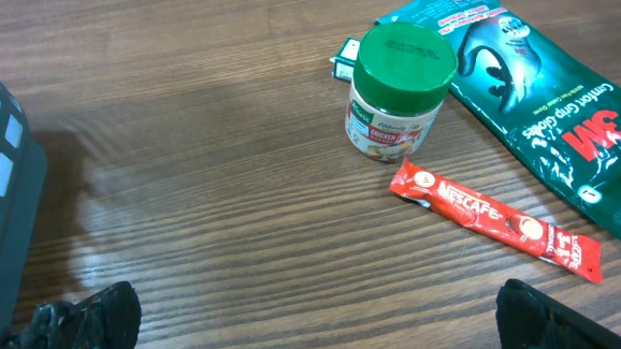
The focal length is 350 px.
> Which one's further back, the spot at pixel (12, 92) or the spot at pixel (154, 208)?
spot at pixel (12, 92)
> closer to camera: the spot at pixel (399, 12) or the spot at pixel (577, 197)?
spot at pixel (577, 197)
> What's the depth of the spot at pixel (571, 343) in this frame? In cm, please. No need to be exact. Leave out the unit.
6
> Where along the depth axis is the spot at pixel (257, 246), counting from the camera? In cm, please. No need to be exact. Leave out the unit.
25
